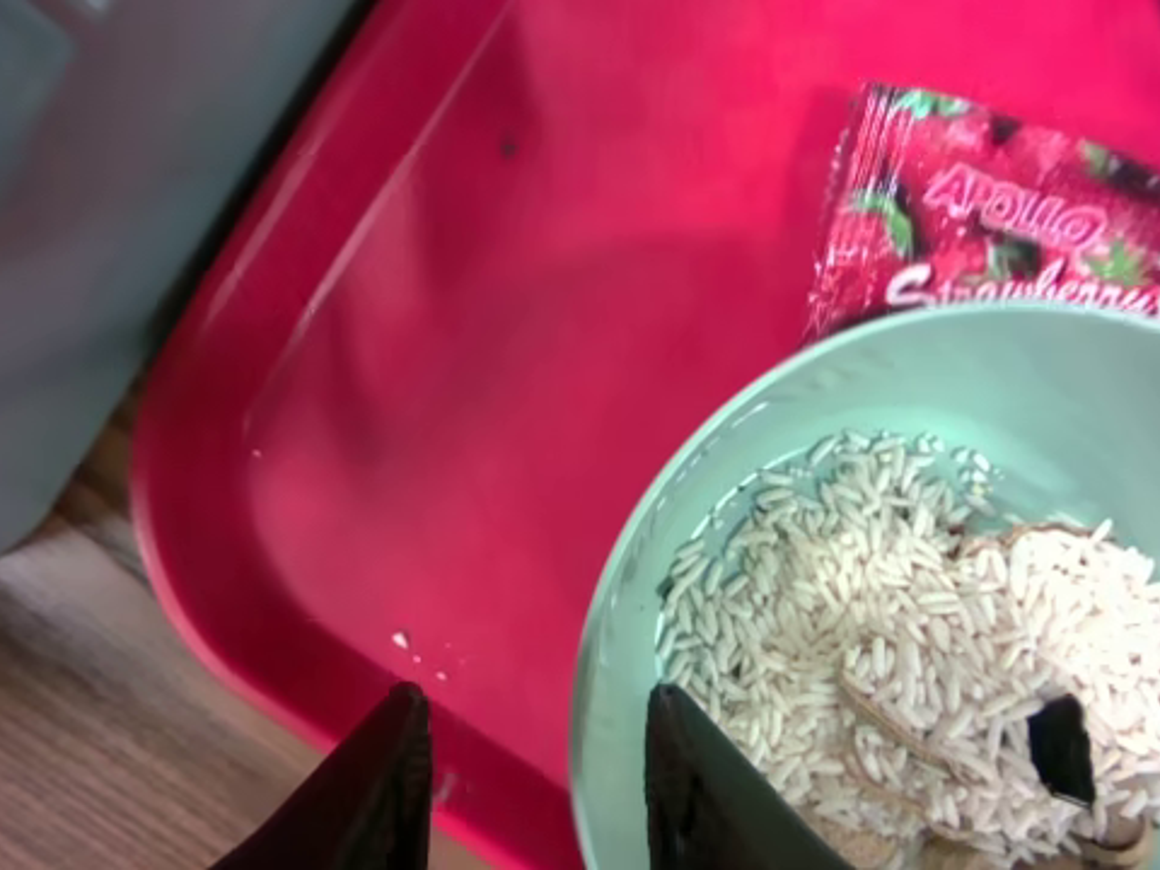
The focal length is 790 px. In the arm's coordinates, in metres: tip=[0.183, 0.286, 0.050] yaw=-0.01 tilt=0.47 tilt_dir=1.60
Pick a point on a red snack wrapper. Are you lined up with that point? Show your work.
Red snack wrapper: pixel (992, 209)
Spot straight below the gripper: (543, 619)
Error right in the image: about 0.085 m
Error up in the image: about 0.080 m
Image right, in the arm's axes = (cos(yaw), sin(yaw)) = (cos(-0.01), sin(-0.01)) = (1.000, -0.010)
Image up, in the arm's axes = (-sin(yaw), cos(yaw)) = (0.010, 1.000)
Move = error right * image right + error up * image up = 0.085 * (1.000, -0.010) + 0.080 * (0.010, 1.000) = (0.086, 0.079) m
New position = tip + move = (0.183, 0.286) + (0.086, 0.079) = (0.269, 0.365) m
Distance to move = sqrt(0.086^2 + 0.079^2) = 0.117 m
Lined up (within 0.02 m)? 0.117 >= 0.02, so no
